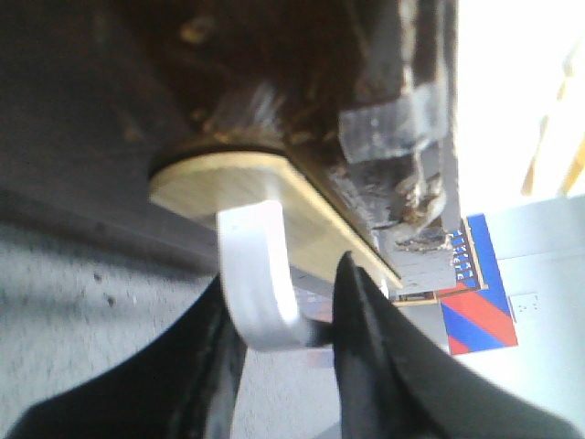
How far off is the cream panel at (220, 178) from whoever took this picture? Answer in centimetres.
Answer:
approximately 8.0 cm
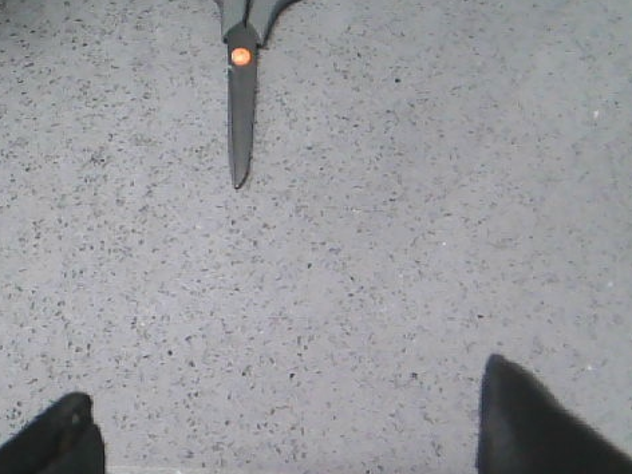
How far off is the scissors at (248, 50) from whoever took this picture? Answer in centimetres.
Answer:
approximately 35.8 cm
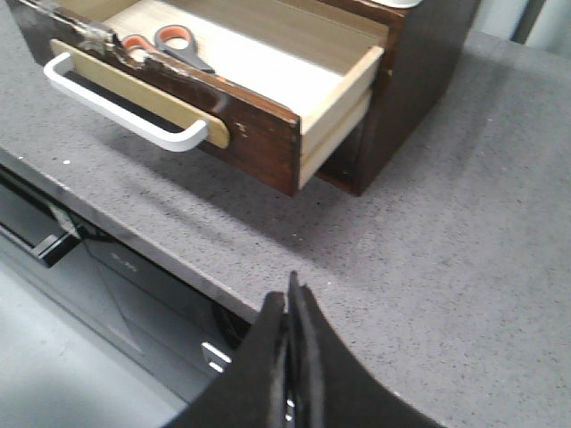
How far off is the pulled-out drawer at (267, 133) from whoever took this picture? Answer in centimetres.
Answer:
approximately 30.1 cm
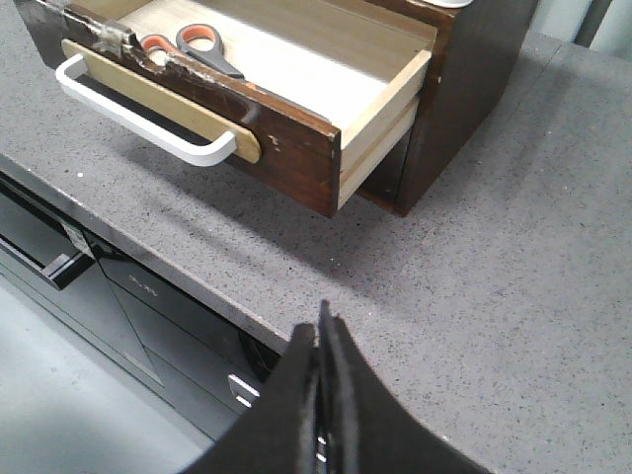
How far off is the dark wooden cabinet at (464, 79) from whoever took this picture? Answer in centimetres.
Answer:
approximately 41.6 cm
